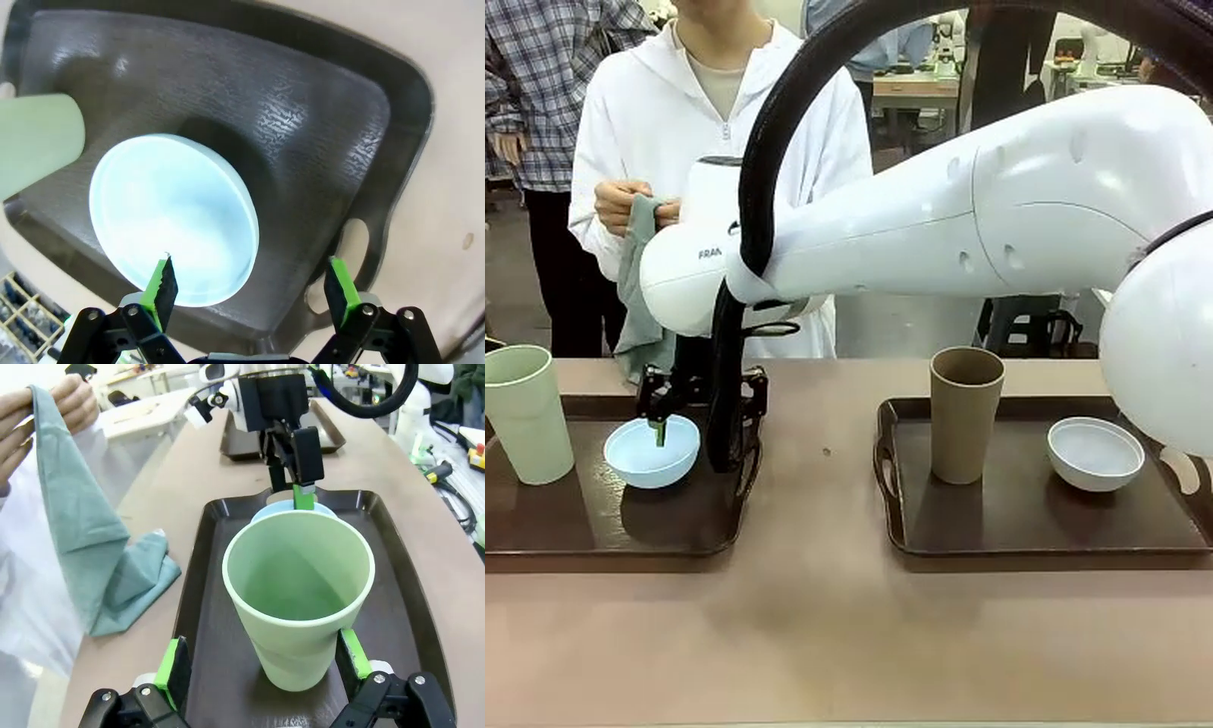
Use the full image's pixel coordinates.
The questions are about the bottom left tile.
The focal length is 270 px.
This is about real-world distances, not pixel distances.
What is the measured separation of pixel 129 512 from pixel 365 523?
425 millimetres

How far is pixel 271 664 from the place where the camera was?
0.610ft

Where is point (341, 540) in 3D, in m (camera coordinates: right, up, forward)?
(0.059, 0.013, 0.167)

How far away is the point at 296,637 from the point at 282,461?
0.230 meters

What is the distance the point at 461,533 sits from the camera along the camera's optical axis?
14.47 inches

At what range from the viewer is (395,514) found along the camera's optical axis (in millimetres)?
410

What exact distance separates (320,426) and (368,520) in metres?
0.412

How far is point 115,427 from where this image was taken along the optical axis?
100.2 centimetres

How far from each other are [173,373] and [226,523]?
379.5 cm

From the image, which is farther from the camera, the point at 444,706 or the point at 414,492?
the point at 414,492

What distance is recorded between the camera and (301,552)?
186 mm

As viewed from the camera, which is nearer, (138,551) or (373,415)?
(373,415)

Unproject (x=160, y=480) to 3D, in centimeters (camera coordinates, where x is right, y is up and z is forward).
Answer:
(-19.0, 17.6, 56.0)

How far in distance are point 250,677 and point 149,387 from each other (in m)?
4.330

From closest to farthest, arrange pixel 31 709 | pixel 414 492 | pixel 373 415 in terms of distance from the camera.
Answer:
1. pixel 373 415
2. pixel 414 492
3. pixel 31 709

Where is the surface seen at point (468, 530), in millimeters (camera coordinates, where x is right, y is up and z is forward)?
(586, 81, 560)

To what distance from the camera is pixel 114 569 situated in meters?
0.298

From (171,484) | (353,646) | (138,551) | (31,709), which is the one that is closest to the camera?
(353,646)

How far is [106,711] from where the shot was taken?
78 mm

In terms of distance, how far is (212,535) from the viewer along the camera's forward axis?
41.1 cm

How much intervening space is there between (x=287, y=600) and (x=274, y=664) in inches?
2.23

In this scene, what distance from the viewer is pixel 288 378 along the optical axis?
230 millimetres
